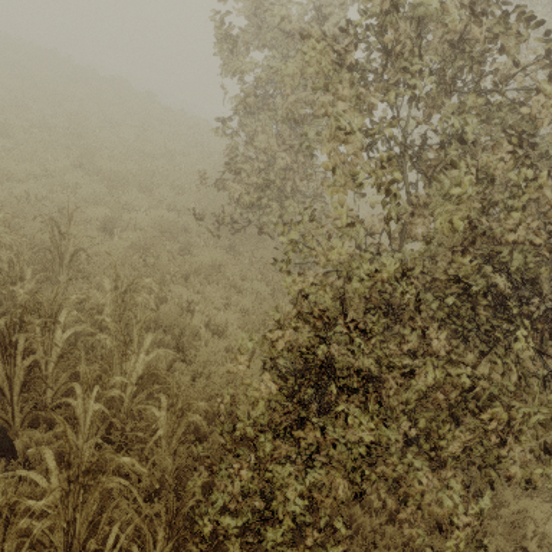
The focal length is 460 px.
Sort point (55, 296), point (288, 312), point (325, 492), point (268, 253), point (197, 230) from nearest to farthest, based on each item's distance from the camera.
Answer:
1. point (288, 312)
2. point (325, 492)
3. point (55, 296)
4. point (268, 253)
5. point (197, 230)

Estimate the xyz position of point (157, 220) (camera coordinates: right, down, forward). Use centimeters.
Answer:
(-255, -121, 969)

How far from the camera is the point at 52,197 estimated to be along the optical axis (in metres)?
9.17

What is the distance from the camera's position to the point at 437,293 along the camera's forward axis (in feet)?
12.9

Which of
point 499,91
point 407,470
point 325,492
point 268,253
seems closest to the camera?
point 325,492

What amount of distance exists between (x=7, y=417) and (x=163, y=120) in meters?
13.5

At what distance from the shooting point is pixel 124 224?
9308 millimetres

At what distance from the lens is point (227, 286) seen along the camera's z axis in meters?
8.55

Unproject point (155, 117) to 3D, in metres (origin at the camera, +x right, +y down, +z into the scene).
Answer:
(-4.69, -6.21, 17.32)

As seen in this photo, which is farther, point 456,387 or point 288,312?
point 456,387

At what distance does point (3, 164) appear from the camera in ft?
30.7

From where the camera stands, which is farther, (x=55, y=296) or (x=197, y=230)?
(x=197, y=230)

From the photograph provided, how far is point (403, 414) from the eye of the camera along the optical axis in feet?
13.3

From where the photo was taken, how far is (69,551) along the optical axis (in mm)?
3904

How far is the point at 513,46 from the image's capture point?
12.5ft

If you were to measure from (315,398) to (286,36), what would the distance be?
5.31 m

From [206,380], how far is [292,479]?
9.15 ft

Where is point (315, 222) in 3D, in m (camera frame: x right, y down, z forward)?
(0.42, -0.60, 4.97)

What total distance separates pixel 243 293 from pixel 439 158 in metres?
4.53

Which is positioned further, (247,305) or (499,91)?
(247,305)

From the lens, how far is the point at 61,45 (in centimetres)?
2913
